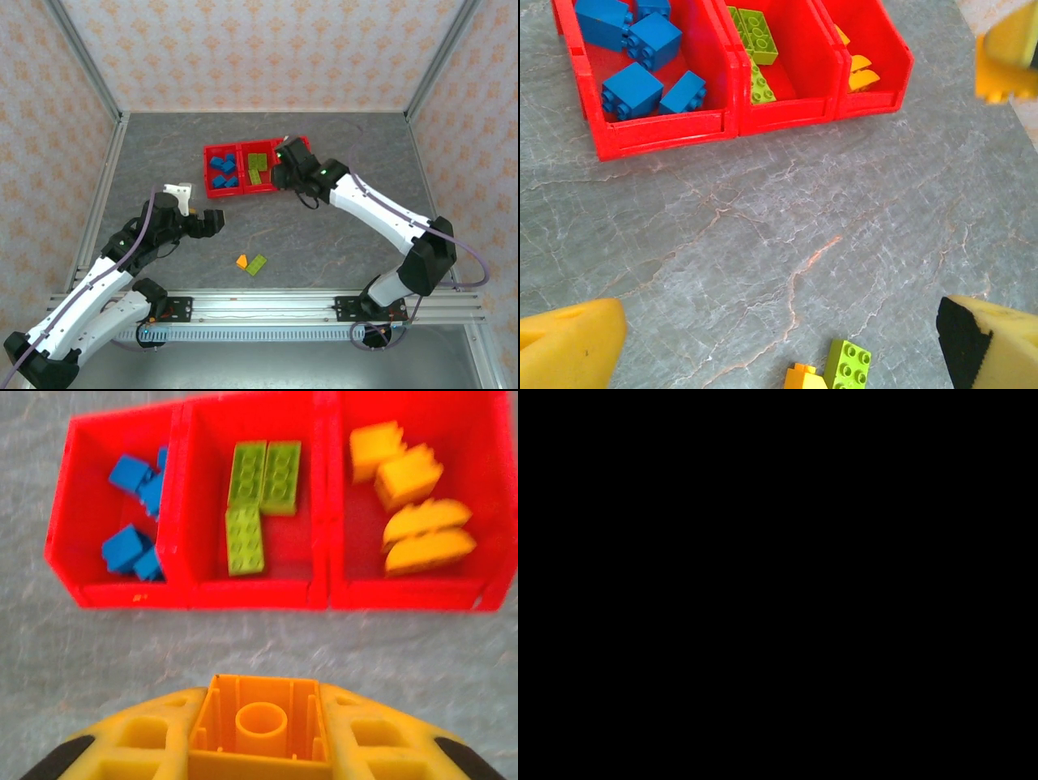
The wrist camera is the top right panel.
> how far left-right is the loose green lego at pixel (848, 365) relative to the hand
right 6.1 cm
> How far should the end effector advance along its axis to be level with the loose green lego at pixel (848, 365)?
about 11.3 cm
